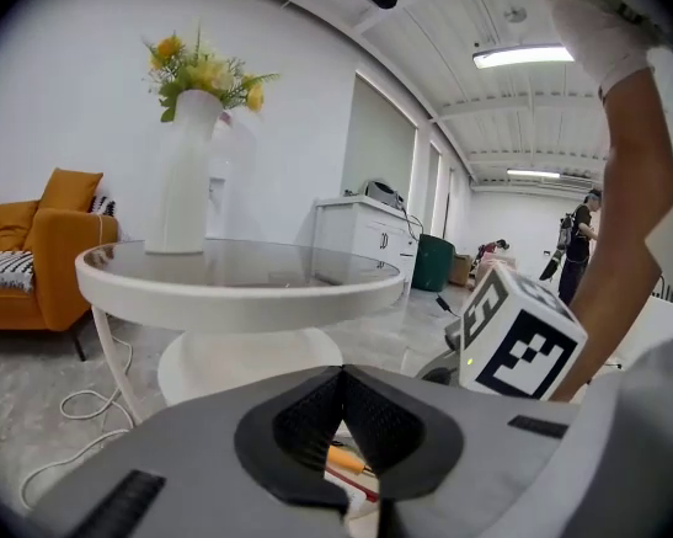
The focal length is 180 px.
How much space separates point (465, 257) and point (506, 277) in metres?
3.237

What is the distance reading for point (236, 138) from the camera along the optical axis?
1.039 meters

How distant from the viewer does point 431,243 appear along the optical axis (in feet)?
6.535

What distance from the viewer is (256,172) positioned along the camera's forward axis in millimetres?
1189

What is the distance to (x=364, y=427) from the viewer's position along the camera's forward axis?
0.077m

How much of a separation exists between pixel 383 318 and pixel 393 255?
1.950ft

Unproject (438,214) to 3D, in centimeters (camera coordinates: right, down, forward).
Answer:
(207.7, -111.5, 342.5)

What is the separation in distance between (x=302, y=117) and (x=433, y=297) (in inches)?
88.33

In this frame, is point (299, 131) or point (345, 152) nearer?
point (299, 131)

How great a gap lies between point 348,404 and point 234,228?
1342 mm

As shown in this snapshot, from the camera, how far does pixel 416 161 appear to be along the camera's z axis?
256.9 centimetres

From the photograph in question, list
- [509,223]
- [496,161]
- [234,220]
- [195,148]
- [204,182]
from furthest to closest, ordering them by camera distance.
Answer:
[509,223] → [496,161] → [234,220] → [204,182] → [195,148]

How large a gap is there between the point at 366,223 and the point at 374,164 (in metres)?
1.228

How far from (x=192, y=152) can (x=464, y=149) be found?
478.0 centimetres

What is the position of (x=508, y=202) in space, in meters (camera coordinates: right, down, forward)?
(4.434, -1.747, 3.603)

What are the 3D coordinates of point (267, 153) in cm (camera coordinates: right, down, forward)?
(-50.8, -85.2, 120.0)

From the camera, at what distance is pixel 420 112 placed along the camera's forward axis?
2.341 metres

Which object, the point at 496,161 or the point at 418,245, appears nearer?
the point at 418,245

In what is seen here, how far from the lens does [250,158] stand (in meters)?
1.135

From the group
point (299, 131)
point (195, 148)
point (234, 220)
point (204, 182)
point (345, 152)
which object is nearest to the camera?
point (195, 148)

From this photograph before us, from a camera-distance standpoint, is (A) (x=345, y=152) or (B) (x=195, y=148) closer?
(B) (x=195, y=148)

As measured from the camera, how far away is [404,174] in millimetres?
2459

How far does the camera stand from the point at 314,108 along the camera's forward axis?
52.37 inches
